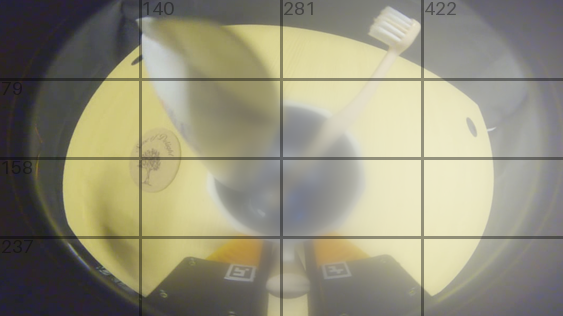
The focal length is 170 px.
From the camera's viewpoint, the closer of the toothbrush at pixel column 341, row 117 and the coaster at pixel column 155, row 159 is the toothbrush.
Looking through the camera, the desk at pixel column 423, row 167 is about 17.4 cm away.
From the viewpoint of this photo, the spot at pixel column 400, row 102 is 20.4 cm away.
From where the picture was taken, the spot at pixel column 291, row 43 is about 23.2 cm away.
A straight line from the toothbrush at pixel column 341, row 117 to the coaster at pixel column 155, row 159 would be 21.0 cm long.
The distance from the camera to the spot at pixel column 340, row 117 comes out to 7.2 cm.
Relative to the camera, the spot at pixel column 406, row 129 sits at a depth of 19.0 cm.
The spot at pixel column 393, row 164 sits 17.6 cm from the camera.
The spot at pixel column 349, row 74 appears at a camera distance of 21.5 cm.
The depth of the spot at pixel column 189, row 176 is 16.8 cm.
